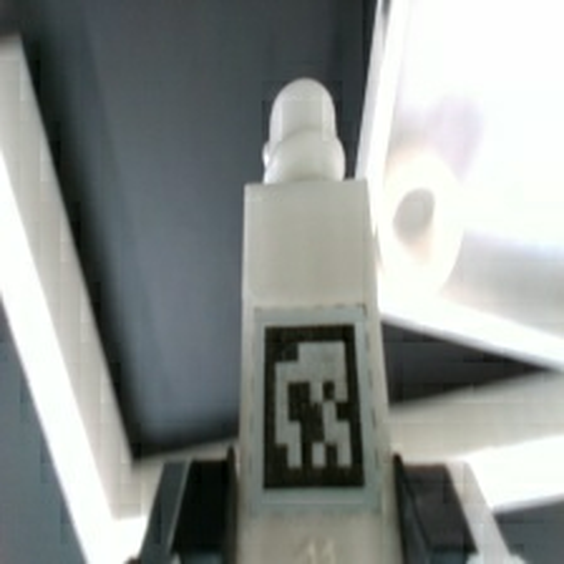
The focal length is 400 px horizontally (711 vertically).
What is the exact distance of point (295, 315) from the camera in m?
0.080

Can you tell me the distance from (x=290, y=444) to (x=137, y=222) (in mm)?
160

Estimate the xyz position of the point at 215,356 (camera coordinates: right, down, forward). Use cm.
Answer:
(-4.0, 2.5, 22.5)

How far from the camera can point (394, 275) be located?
0.572 ft

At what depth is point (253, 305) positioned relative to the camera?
0.268 feet

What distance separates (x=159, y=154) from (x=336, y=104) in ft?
0.290

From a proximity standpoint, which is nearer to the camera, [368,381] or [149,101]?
[368,381]

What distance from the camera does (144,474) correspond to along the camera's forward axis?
0.787 ft

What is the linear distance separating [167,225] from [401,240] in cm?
11.9

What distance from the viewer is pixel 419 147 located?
0.186 m

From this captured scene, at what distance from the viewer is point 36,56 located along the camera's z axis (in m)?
0.192

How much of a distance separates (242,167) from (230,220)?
0.058 feet

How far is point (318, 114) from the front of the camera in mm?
97

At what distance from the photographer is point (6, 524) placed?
267mm

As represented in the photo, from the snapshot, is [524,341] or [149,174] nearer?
[524,341]

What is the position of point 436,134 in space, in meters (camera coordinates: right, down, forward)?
(0.070, -0.037, 0.184)

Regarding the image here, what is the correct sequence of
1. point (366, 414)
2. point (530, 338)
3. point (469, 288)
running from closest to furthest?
point (366, 414) → point (530, 338) → point (469, 288)

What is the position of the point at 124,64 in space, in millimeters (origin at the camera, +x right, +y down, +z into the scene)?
(-77, -57, 190)

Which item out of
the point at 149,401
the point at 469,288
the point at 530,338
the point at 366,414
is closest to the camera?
the point at 366,414

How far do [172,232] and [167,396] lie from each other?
0.059m

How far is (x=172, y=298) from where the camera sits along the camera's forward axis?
0.218 m

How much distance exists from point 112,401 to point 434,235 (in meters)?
0.185

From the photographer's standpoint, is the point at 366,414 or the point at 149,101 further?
the point at 149,101
